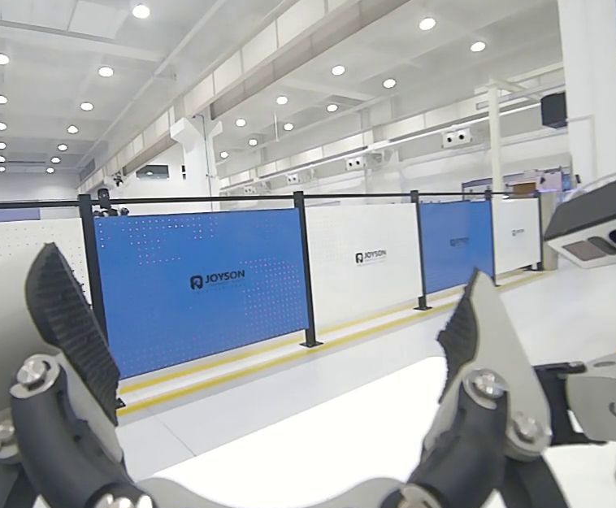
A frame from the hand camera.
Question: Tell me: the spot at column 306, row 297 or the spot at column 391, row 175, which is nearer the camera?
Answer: the spot at column 306, row 297

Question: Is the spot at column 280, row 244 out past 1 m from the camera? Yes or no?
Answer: yes

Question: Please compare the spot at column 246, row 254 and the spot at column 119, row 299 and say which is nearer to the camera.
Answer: the spot at column 119, row 299

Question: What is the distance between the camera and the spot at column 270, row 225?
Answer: 2.70 m

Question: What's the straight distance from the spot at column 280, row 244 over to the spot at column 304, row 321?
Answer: 0.61 m

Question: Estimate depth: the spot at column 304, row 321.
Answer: 2.91 m

